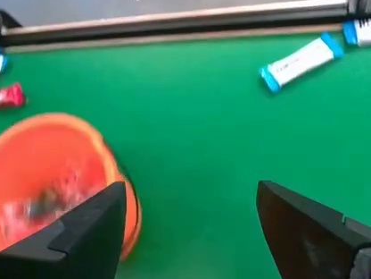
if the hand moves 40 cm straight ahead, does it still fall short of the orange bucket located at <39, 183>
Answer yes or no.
No.
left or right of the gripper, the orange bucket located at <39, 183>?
left
